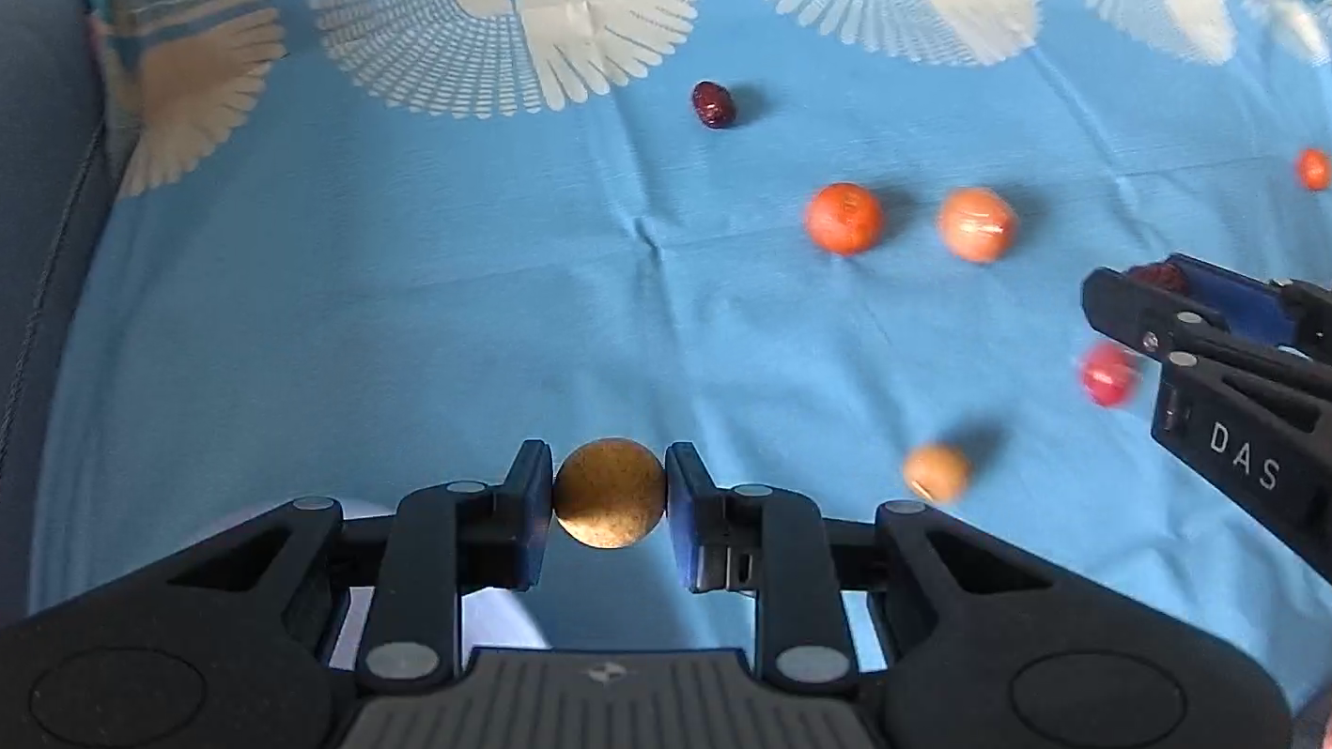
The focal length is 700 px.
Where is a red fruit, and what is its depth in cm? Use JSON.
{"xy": [1109, 375], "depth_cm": 27.4}
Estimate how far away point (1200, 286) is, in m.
0.163
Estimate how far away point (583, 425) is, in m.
0.295
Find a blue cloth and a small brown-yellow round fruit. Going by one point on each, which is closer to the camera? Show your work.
Blue cloth: pixel (374, 295), depth ~ 33.3 cm
Small brown-yellow round fruit: pixel (609, 485), depth ~ 12.8 cm
Depths: 12.8 < 33.3
Answer: small brown-yellow round fruit
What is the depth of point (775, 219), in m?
0.351
